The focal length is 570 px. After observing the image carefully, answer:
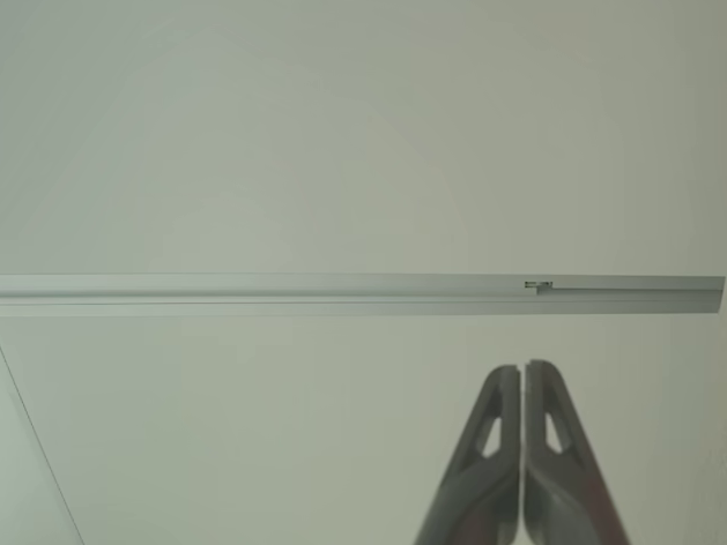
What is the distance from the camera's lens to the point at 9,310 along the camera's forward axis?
0.93 m

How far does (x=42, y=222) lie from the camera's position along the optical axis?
33.77 inches

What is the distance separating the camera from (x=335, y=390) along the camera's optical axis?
851 mm

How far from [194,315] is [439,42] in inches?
19.29

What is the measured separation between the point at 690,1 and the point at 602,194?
0.723 feet

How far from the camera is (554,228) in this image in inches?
26.73

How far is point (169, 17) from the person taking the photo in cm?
72.2

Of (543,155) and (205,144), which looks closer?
(543,155)

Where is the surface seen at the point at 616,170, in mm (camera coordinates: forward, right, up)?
(633, 291, 125)

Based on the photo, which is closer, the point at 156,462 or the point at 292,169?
the point at 292,169

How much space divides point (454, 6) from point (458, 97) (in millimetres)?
92

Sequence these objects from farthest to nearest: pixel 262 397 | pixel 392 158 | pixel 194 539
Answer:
1. pixel 194 539
2. pixel 262 397
3. pixel 392 158

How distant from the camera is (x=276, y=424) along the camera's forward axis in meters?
0.89

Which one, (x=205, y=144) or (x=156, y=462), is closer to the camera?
(x=205, y=144)

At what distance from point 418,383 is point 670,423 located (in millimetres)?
375

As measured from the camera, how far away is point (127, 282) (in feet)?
2.83

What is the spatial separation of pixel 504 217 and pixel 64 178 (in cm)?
55.1

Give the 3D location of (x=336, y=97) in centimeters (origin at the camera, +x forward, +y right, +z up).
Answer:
(70.0, -2.8, 20.0)

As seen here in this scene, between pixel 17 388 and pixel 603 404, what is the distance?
2.871ft

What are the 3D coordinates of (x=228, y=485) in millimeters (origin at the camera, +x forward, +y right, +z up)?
(960, -214, -342)

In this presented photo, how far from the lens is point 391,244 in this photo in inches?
29.38

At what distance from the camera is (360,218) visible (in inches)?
29.36

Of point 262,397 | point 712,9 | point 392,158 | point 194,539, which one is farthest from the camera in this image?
point 194,539
